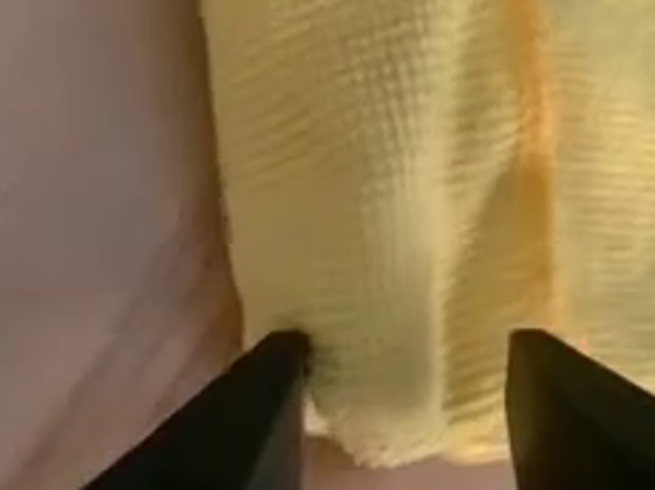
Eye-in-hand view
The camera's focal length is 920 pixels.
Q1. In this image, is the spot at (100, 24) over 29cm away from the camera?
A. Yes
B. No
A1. B. No

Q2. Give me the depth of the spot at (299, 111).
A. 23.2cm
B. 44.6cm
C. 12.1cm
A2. C. 12.1cm

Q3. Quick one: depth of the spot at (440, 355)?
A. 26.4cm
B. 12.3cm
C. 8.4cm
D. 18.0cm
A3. B. 12.3cm

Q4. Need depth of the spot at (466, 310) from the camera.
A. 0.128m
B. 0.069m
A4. A. 0.128m

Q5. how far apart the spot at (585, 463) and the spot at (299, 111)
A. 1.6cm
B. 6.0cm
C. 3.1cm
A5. B. 6.0cm

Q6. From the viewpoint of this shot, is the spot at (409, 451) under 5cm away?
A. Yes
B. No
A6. B. No

